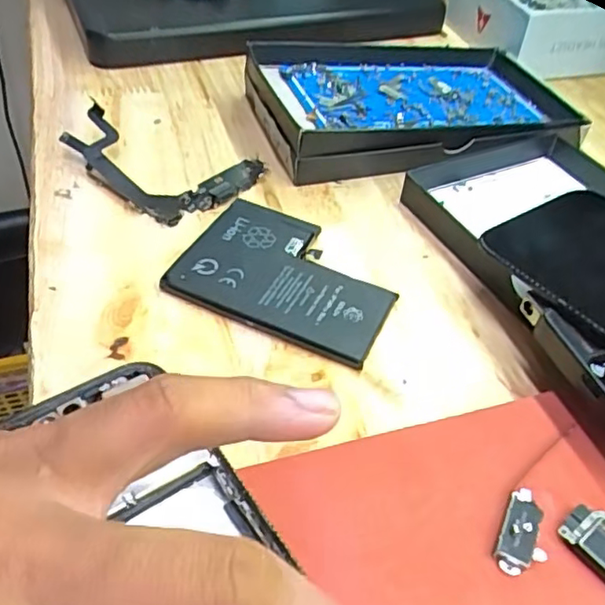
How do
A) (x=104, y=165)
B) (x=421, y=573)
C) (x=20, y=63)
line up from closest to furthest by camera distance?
(x=421, y=573) < (x=104, y=165) < (x=20, y=63)

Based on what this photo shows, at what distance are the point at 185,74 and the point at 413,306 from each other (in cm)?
22.8

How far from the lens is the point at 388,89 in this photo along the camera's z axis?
0.34 metres

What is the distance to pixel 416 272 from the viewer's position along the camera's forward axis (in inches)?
10.49

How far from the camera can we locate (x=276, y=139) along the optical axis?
318mm

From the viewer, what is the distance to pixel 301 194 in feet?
0.99

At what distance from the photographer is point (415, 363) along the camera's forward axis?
0.23 metres

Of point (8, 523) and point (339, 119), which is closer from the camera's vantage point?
point (8, 523)

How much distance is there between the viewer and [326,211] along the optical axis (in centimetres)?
29.6

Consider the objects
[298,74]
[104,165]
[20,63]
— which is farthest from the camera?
[20,63]

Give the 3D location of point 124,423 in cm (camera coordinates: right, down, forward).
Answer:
(-3.5, 2.4, 12.0)

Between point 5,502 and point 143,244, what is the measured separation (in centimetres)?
17.6

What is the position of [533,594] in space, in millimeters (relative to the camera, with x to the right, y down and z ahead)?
(65, 82, 169)

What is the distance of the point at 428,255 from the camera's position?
0.27 meters

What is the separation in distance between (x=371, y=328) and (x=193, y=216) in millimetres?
104

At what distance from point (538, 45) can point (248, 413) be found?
1.096ft

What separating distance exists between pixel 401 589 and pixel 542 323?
0.347 feet

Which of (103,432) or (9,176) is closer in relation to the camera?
(103,432)

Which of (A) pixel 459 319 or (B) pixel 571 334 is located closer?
(B) pixel 571 334

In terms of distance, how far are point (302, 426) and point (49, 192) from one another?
0.21 meters

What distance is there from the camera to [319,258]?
0.27 metres

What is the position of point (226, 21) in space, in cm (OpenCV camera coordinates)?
(-4.7, -17.3, 37.7)

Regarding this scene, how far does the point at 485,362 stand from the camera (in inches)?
9.18
